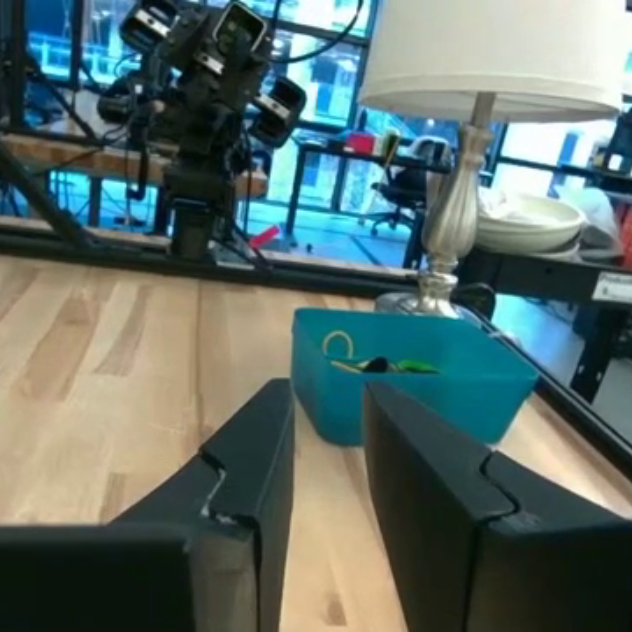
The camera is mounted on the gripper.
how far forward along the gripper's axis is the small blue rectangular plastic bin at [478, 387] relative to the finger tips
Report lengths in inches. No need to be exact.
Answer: 12
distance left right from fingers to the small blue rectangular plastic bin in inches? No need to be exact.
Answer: 5 right
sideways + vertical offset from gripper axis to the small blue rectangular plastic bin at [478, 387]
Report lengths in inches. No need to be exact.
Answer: 5 right, then 6 down
